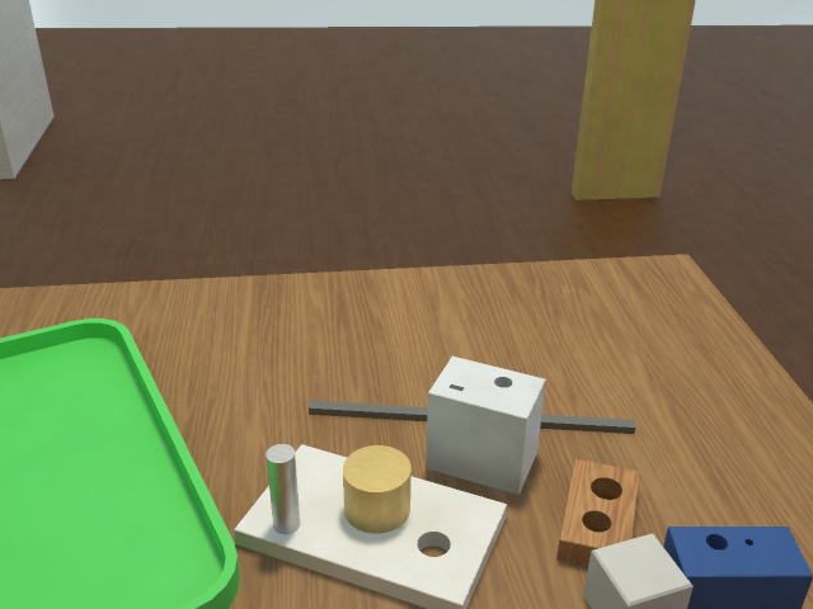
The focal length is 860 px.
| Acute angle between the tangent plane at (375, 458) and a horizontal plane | 0 degrees |
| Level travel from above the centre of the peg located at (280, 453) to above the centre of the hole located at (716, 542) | 237 millimetres |
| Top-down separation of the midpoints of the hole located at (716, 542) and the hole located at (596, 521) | 66 millimetres |
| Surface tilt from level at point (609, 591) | 89 degrees |
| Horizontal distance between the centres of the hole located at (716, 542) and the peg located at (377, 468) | 189 millimetres |
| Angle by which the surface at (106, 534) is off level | 0 degrees |
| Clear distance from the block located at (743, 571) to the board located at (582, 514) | 17 millimetres |
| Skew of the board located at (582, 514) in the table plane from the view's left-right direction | 73 degrees |
